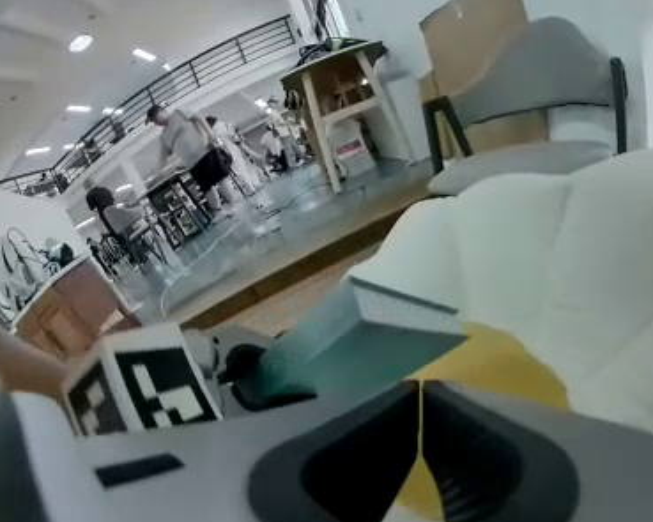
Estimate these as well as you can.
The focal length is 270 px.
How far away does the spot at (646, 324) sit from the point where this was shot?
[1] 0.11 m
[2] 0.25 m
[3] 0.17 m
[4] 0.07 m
[3]

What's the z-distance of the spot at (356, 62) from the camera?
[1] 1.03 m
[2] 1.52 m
[2]

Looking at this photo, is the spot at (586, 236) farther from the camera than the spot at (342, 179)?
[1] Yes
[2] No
[2]

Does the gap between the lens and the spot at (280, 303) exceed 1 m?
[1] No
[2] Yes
[2]

